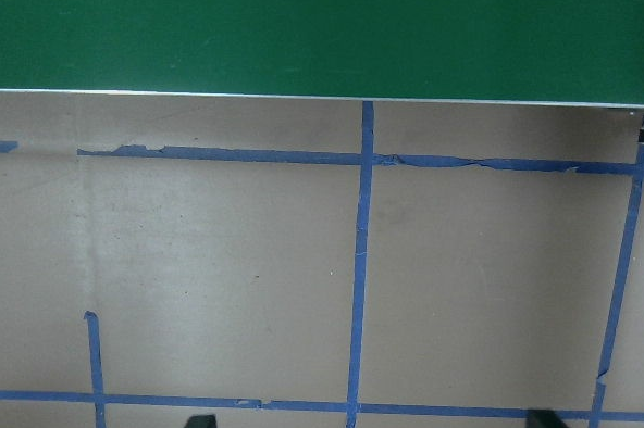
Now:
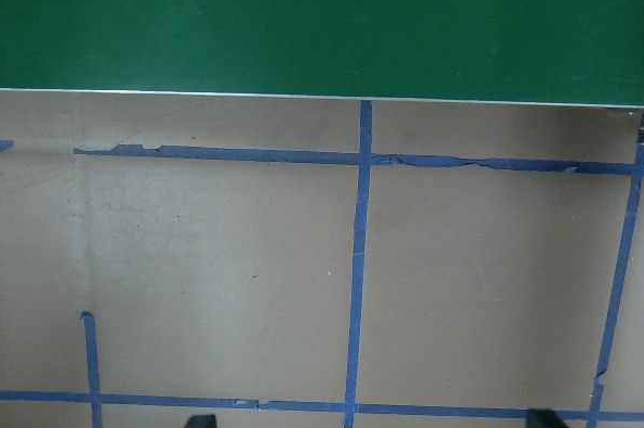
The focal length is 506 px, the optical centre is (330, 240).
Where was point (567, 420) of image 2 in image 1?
[568, 420]
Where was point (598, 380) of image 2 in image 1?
[600, 380]
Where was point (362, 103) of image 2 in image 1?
[364, 104]
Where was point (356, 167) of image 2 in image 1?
[358, 168]
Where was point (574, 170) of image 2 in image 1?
[576, 169]
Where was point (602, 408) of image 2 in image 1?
[604, 408]
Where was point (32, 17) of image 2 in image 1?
[36, 19]
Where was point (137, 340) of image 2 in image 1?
[140, 340]
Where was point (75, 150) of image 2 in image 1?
[79, 151]
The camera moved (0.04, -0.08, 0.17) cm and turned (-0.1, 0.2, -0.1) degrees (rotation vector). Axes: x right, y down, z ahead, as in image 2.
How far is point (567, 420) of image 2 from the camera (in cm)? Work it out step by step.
Match in image 1: (568, 420)
Lens distortion: small
Corrected for the turn = (568, 420) rotated by (0.1, -0.2, 0.1) degrees = (565, 419)
Parallax in x = 565 - 567 = -2 px, too small to triangulate
Depth ≈ 50.1 cm
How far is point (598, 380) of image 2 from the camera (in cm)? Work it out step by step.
Match in image 1: (600, 380)
Lens distortion: small
Corrected for the turn = (600, 380) rotated by (0.1, -0.2, 0.1) degrees = (597, 379)
Parallax in x = 597 - 598 = -1 px, too small to triangulate
Depth ≈ 49.0 cm
